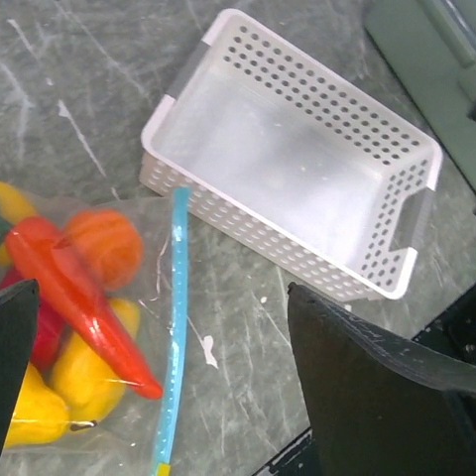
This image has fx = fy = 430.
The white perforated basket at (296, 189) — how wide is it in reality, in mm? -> It measures about 298 mm.
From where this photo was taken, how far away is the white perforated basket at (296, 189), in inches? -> Maybe 20.1 in.
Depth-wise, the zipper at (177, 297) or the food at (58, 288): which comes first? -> The nearer one is the food.
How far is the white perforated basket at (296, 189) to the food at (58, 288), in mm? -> Roughly 315 mm in a straight line.
